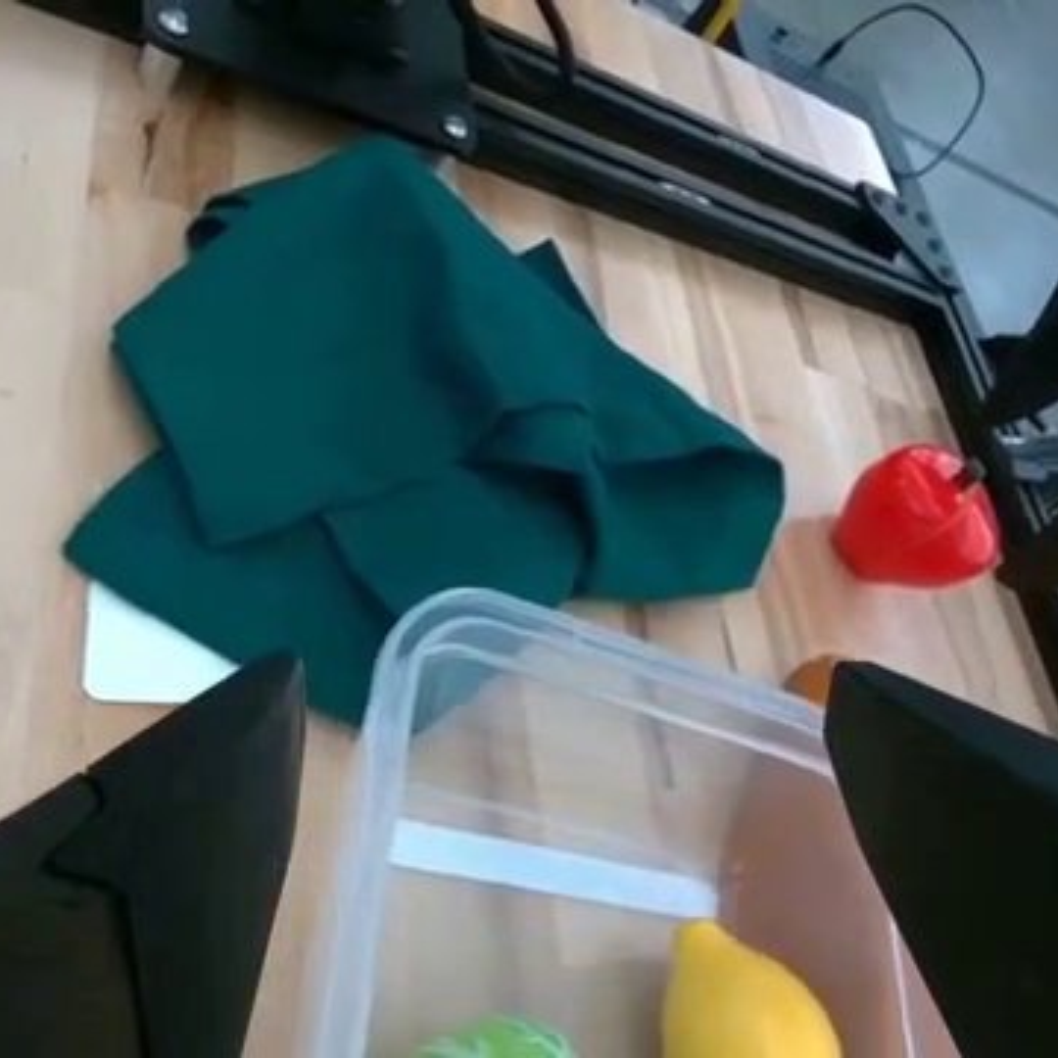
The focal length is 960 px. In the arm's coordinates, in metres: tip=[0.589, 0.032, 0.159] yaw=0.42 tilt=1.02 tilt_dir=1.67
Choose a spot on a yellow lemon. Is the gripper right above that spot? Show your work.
Yellow lemon: at (745, 1012)
Spot straight below the gripper: (316, 872)
Error right in the picture ≈ 0.125 m
Error up in the picture ≈ -0.012 m
Picture right, in the arm's axes = (cos(yaw), sin(yaw)) = (cos(0.42), sin(0.42)) = (0.913, 0.408)
Picture up, in the arm's axes = (-sin(yaw), cos(yaw)) = (-0.408, 0.913)
Move = error right × picture right + error up × picture up = 0.125 × (0.913, 0.408) + (-0.012) × (-0.408, 0.913) = (0.119, 0.040) m
Target = tip + move = (0.589, 0.032) + (0.119, 0.040) = (0.708, 0.072) m
Length of the move = √(0.119² + 0.040²) = 0.126 m
Lined up (within 0.02 m)? 0.126 ≥ 0.02, so no
